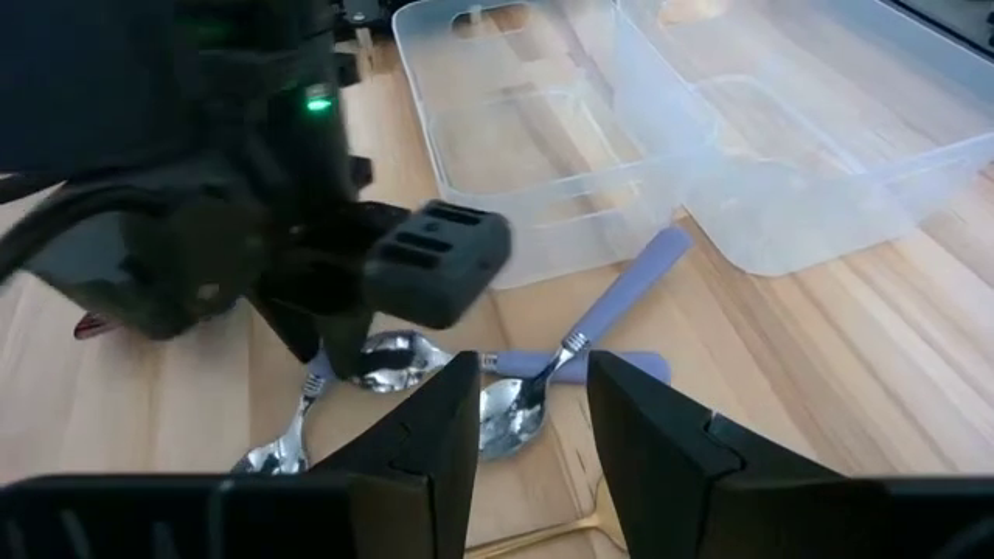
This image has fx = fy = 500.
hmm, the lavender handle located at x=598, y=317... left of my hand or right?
right
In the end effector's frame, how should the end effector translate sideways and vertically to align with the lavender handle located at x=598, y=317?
4.6 cm right, 5.6 cm down
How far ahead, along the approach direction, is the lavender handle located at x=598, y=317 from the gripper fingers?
approx. 14.9 cm
